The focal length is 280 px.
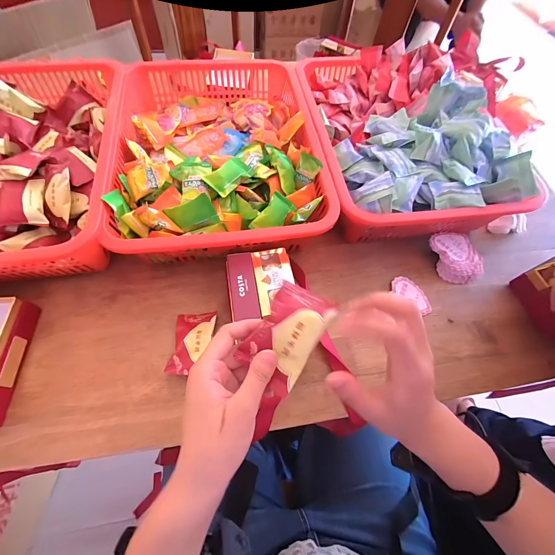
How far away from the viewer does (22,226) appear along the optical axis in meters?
0.36

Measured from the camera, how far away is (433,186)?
1.292 feet

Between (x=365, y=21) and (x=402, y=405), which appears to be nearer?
(x=402, y=405)

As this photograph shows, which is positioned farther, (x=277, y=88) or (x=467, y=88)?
(x=277, y=88)

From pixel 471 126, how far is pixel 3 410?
692mm

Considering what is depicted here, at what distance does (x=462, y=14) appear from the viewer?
1350 millimetres

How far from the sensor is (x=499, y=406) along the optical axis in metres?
1.05

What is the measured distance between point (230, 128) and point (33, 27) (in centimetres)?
129.3

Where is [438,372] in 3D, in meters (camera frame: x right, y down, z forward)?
(0.209, 0.124, 0.374)

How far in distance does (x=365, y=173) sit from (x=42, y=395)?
1.633 feet

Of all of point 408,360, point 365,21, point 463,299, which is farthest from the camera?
point 365,21

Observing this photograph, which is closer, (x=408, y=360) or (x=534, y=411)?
(x=408, y=360)

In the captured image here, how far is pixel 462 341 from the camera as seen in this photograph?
0.40 metres

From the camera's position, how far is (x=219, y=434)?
192mm

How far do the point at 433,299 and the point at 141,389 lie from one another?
417mm

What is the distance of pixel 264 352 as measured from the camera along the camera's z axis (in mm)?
220

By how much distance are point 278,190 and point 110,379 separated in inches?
12.53

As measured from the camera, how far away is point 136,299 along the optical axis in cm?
39.1

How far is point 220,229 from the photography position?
350 mm

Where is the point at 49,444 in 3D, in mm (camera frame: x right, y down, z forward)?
(-250, 183, 308)

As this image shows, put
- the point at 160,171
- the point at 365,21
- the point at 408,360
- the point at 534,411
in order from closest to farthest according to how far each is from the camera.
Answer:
1. the point at 408,360
2. the point at 160,171
3. the point at 534,411
4. the point at 365,21

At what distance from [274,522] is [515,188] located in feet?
1.89

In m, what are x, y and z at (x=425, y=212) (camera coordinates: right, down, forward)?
(0.193, -0.085, 0.375)
